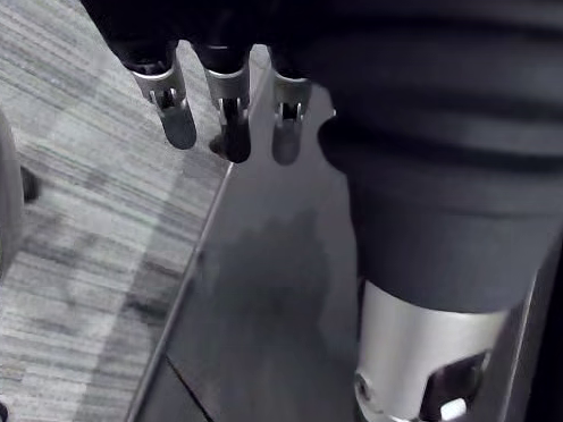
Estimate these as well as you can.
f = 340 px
- what depth is the point at (90,103) at
Measure in millimetres.
= 570
- At what distance from the camera does the point at (0,36) appear, in millimetres?
= 511
- The point at (166,79) and the point at (199,94): how much farther off is the second one, in millimetres?
= 525
- What is the depth value of the point at (87,186), in millimetres?
= 572
- Camera distance of the point at (145,85), in millimetres?
= 139
- What's the camera depth reading for the point at (153,343), in millimetres?
= 630
